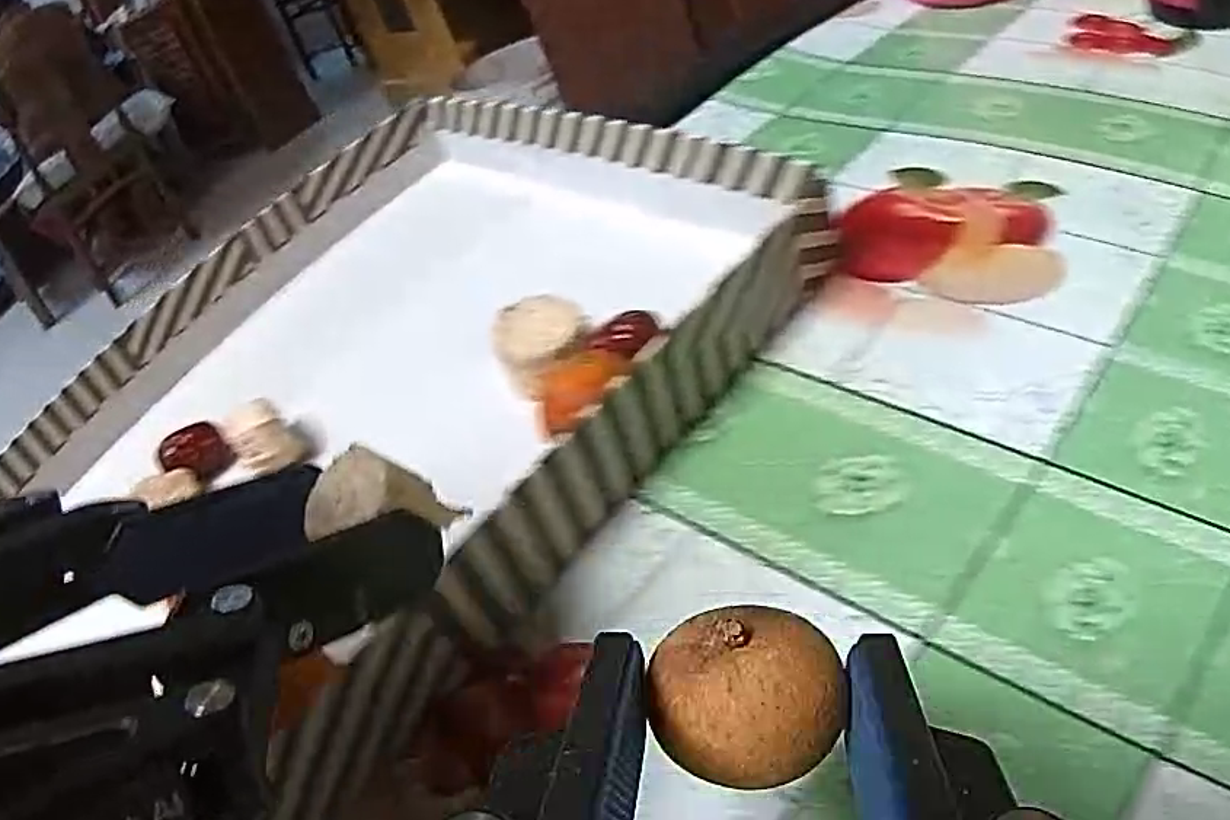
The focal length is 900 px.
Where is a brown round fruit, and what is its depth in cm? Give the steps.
Location: (748, 692)
Edges: (746, 606), (746, 788)
Span in pixels = 788 − 606 = 182 px
Real span ≈ 2.4 cm
Depth = focal length × real span ÷ span in pixels = 900 × 2.4 ÷ 182 = 11.9 cm
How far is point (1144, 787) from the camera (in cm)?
15.4
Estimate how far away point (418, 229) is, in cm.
37.1
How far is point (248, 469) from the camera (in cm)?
27.1
